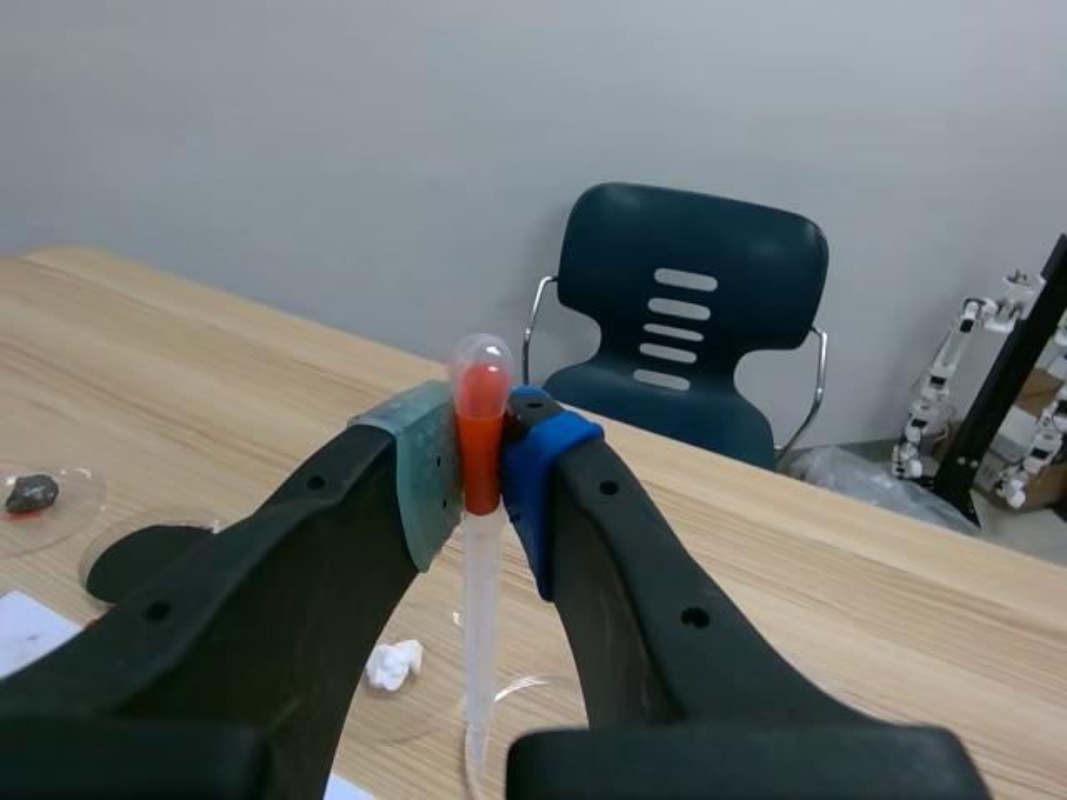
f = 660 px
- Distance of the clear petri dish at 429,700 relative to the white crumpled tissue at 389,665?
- about 3.0 cm
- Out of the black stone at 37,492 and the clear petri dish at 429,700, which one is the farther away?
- the black stone
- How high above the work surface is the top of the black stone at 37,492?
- about 2.3 cm
